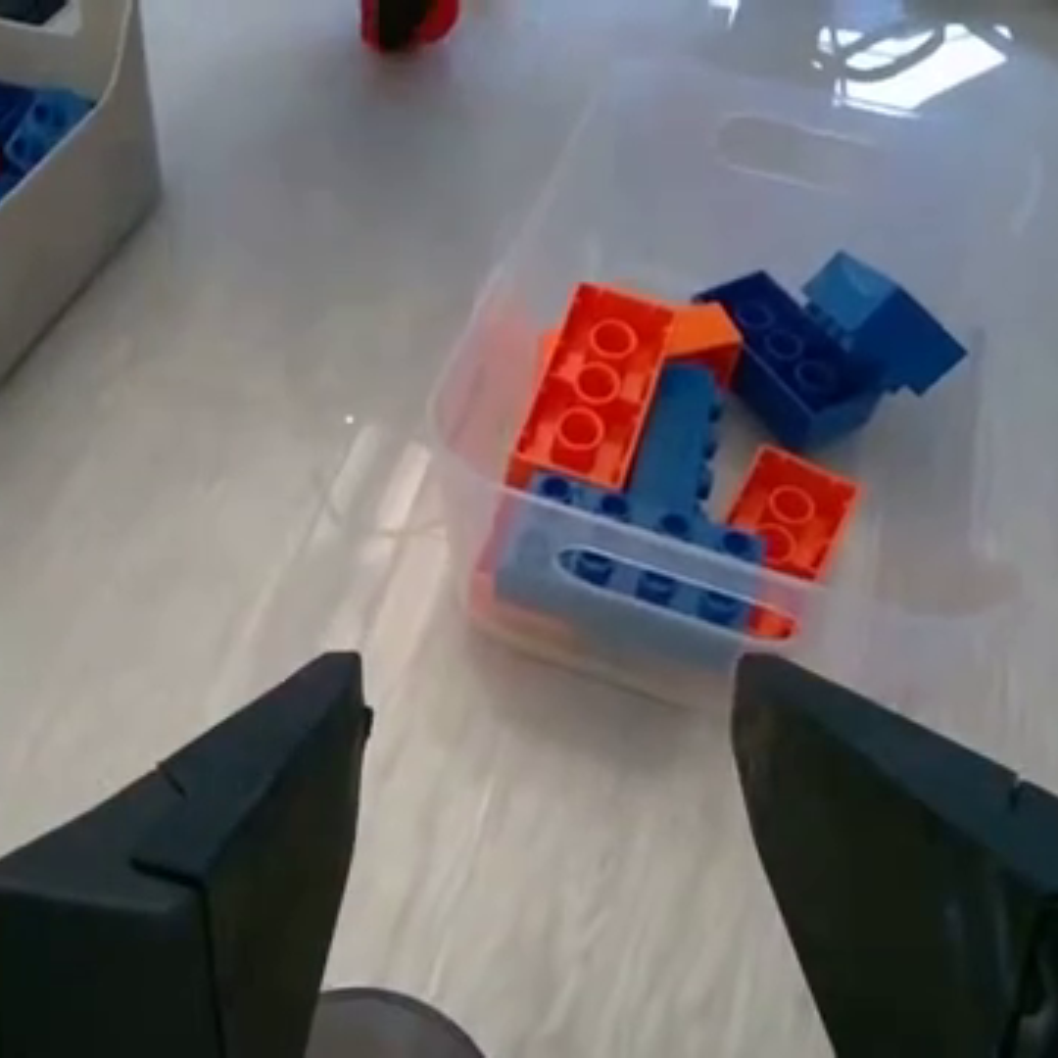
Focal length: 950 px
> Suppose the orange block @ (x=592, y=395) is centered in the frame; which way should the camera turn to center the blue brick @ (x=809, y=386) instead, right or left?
Right.
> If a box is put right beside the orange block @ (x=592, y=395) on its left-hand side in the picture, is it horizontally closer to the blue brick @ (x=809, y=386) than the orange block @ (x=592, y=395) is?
No.
